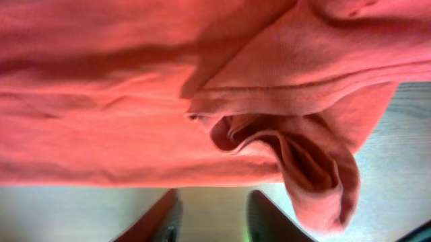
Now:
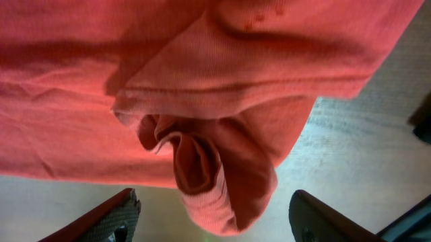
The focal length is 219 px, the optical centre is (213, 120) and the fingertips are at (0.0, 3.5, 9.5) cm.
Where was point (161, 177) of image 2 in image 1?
[223, 177]
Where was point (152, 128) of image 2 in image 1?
[225, 129]
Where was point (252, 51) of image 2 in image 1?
[356, 39]
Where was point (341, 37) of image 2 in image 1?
out of view
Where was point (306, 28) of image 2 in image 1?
[411, 8]
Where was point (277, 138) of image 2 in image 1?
[353, 128]
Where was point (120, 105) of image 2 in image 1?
[201, 108]
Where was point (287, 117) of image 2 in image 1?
[368, 106]
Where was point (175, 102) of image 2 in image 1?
[266, 100]
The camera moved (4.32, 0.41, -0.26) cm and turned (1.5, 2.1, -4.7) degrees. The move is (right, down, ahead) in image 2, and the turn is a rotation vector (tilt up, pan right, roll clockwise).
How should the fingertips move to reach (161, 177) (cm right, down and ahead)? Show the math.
In image 1: (223, 177)
Lens distortion: small
Without the rotation = (223, 177) rotated by (-1.5, -2.1, 4.7) degrees = (210, 183)
Disparity in x = 210 - 161 = 49 px
Pixels from centre = 210 - 213 = -3 px
Depth = (focal length · move right - pixels from centre · move ahead) / disparity = (219 · 4.32 - (-3) · (-0.26)) / 49 = (946.08 - 0.78) / 49 = 945.3 / 49 = 19.3 cm
Right of the camera = (x - centre x) · depth / focal length = (161 - 213) · 19.3 / 219 = -4.6 cm
Down from the camera = (y - centre y) · depth / focal length = (177 - 120) · 19.3 / 219 = 5.0 cm
Offset = (right, down, depth) - fingertips = (-4.6, 5.0, 19.3) - (0.0, 3.5, 9.5) = (-4.6, 1.5, 9.8) cm
Is that point where the fingertips would close? no
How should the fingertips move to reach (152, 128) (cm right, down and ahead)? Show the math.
In image 1: (225, 129)
Lens distortion: small
Without the rotation = (225, 129) rotated by (-1.5, -2.1, 4.7) degrees = (216, 135)
Disparity in x = 216 - 152 = 64 px
Pixels from centre = 216 - 213 = 3 px
Depth = (focal length · move right - pixels from centre · move ahead) / disparity = (219 · 4.32 - 3 · (-0.26)) / 64 = (946.08 - (-0.78)) / 64 = 946.86 / 64 = 14.8 cm
Right of the camera = (x - centre x) · depth / focal length = (152 - 213) · 14.8 / 219 = -4.1 cm
Down from the camera = (y - centre y) · depth / focal length = (128 - 120) · 14.8 / 219 = 0.5 cm
Offset = (right, down, depth) - fingertips = (-4.1, 0.5, 14.8) - (0.0, 3.5, 9.5) = (-4.1, -3.0, 5.3) cm
Is that point where the fingertips would close? no
